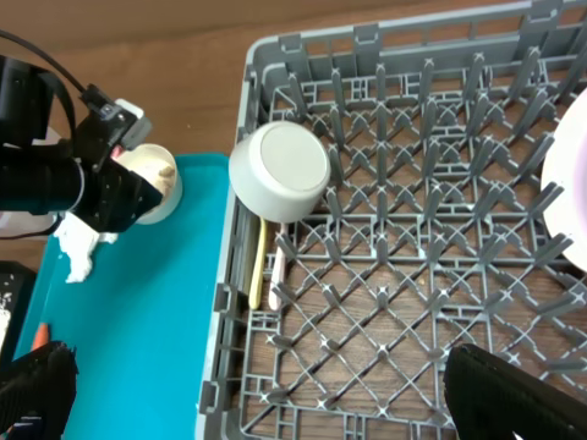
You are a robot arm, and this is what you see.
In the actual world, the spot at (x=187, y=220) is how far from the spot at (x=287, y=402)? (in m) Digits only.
0.273
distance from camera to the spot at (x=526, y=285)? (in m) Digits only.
0.432
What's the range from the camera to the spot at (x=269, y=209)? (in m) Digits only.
0.428
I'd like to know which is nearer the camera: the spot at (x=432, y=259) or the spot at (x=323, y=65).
spot at (x=432, y=259)
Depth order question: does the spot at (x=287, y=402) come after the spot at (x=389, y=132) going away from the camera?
no
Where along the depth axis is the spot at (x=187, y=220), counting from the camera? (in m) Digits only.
0.550
